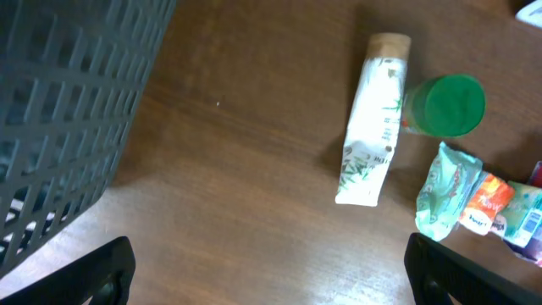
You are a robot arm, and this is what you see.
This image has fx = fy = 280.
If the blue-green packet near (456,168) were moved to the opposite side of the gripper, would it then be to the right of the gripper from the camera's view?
no
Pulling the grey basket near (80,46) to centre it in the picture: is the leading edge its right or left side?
right
